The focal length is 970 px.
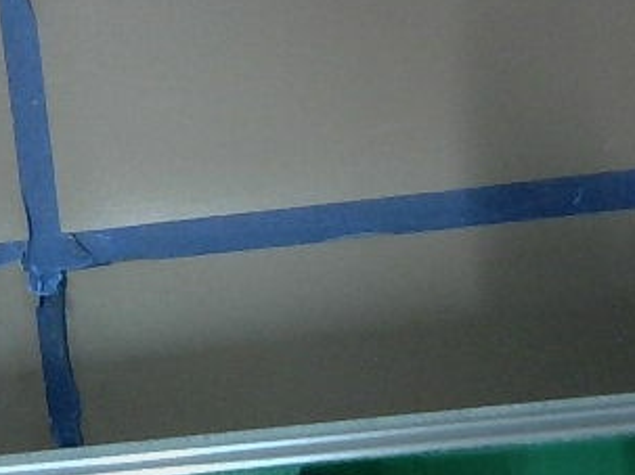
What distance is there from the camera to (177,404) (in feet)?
0.88

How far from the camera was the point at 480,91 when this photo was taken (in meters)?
0.25

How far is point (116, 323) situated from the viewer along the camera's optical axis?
26.8 cm

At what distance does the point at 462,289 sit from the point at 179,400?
8.3 cm

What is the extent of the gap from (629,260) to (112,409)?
0.475 ft

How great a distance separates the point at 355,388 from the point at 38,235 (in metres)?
0.10

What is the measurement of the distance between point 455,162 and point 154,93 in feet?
0.27

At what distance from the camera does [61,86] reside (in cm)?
26.5

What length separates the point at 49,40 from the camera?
0.867 ft

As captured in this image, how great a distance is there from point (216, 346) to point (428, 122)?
0.08 meters

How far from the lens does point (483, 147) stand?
25.1 cm

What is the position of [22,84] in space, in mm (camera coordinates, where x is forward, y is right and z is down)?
(266, -81, -42)

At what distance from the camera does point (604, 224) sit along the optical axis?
0.25 meters

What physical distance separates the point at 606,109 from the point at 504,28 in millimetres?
33

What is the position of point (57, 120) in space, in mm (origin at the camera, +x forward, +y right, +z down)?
(265, -71, -32)

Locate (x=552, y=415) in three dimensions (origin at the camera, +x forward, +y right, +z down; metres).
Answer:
(0.192, 0.046, 0.035)

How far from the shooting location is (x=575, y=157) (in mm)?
248

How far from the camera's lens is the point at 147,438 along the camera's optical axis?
0.27m
